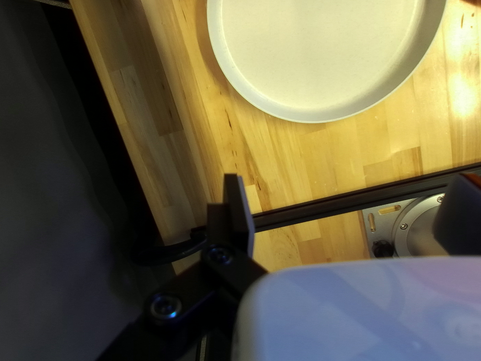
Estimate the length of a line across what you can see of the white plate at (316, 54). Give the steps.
Real span: about 22.9 cm
Edge pixels: (217, 61), (420, 61)
Apparent span = 420 - 217 = 203 px
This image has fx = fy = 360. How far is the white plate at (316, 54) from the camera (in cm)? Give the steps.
Depth = focal length * real span / apparent span = 360 * 22.9 / 203 = 40.6 cm
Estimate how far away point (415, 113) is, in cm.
43.0
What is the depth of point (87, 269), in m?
0.514
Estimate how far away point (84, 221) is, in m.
0.539
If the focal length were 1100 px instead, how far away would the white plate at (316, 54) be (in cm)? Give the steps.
Depth = focal length * real span / apparent span = 1100 * 22.9 / 203 = 124.1 cm
